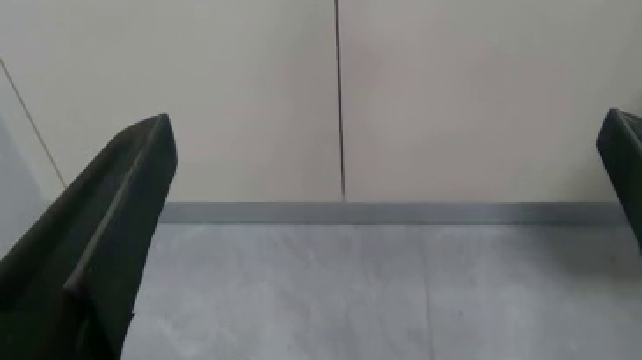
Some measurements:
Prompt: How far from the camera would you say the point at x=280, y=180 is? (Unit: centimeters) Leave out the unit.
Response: 82.6

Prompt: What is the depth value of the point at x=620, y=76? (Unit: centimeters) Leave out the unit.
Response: 67.7

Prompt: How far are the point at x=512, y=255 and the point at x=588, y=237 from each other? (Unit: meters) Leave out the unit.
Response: 0.135

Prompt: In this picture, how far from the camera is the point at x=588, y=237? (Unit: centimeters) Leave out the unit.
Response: 94.5

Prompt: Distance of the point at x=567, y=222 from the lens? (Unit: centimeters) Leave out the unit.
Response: 96.3

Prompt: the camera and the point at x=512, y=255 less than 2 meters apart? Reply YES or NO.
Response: YES

